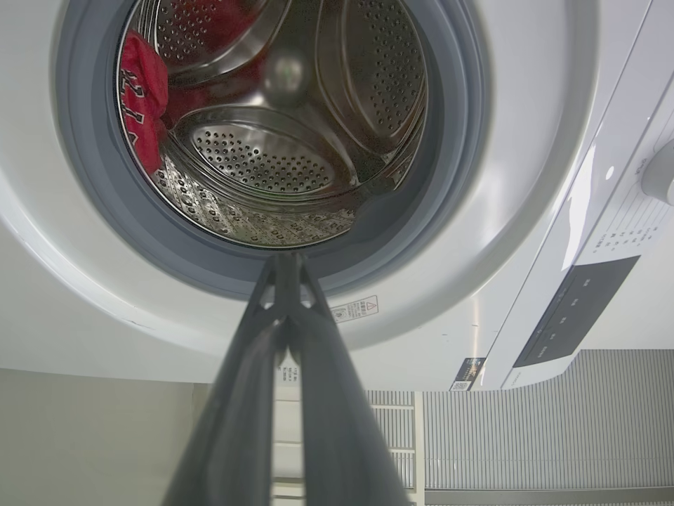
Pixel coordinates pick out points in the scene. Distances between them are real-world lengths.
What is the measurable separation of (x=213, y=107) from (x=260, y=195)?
20.2 cm

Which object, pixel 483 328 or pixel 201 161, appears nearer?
pixel 483 328

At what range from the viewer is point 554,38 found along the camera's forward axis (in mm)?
251

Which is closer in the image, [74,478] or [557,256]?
[557,256]

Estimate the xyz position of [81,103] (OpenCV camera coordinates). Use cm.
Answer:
(-20.7, -12.1, 24.9)

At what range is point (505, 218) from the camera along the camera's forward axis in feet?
1.086

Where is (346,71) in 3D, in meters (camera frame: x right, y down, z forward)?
(0.015, -0.312, 0.588)

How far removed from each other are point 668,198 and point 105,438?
44.81 inches

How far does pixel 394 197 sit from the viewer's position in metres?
0.359

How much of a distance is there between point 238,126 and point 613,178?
1.859ft

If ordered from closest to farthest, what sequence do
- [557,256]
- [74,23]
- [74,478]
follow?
[74,23] < [557,256] < [74,478]

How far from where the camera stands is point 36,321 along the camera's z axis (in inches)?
13.96

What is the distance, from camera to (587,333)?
46.1 centimetres

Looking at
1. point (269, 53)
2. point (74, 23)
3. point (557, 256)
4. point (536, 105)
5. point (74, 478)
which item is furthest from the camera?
point (74, 478)

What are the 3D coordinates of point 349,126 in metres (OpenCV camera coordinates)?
(0.021, -0.238, 0.653)

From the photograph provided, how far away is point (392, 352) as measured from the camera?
0.408 metres

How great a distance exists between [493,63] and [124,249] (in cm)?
36.3

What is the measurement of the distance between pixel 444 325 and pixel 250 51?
523mm

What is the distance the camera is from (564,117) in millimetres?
276

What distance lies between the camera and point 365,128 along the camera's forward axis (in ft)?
2.141

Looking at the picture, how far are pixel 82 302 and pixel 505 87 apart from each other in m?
0.443

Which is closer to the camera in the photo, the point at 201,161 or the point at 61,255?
the point at 61,255

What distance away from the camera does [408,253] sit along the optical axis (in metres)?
0.348
